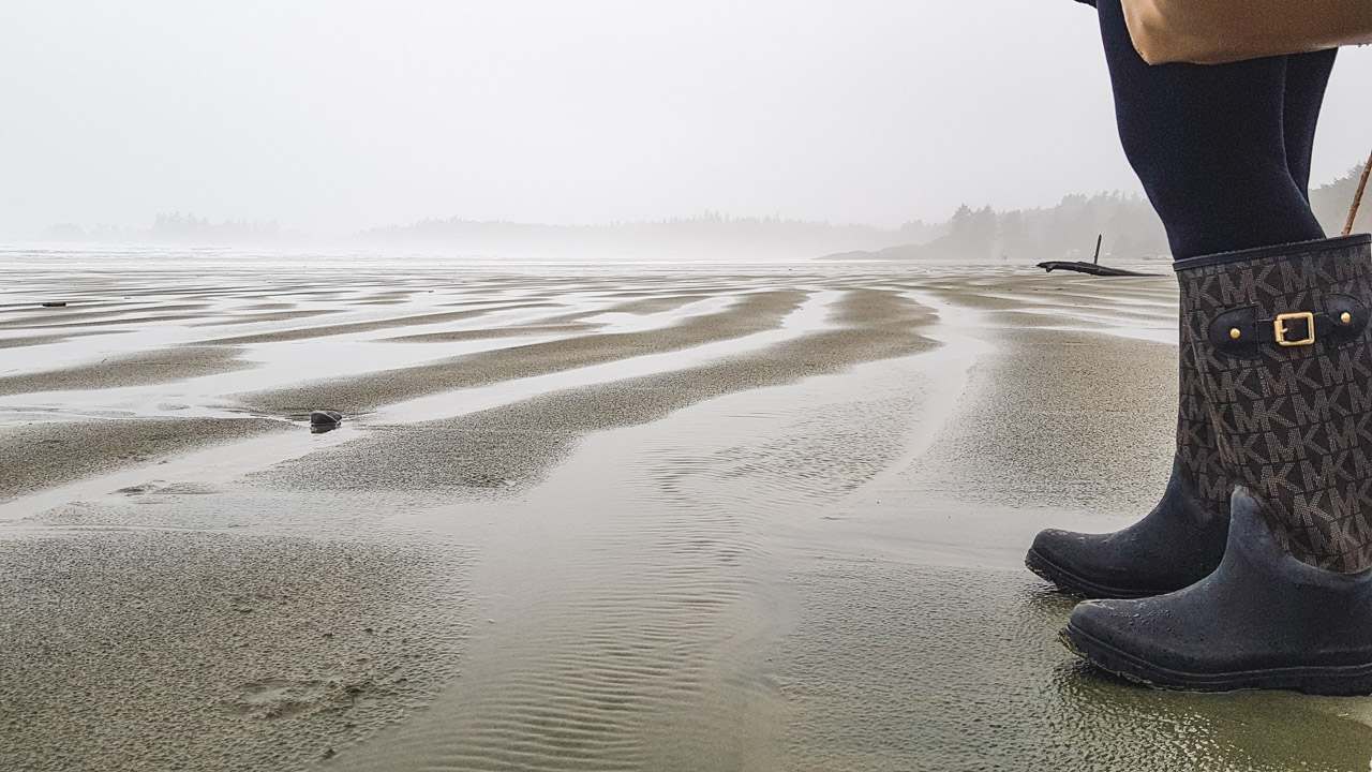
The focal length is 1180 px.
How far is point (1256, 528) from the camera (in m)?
0.76
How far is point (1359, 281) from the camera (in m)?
0.75
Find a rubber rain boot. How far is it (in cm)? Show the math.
Position in the image: (1162, 531)
Endpoints: (1091, 596), (1214, 440)
Apparent size = √((1214 - 1091)² + (596 - 440)²) = 199 px
Physical size ≈ 15.0 cm
Depth = focal length × physical size / apparent size = 1180 × 15.0 / 199 = 88.9 cm
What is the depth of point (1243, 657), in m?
0.75
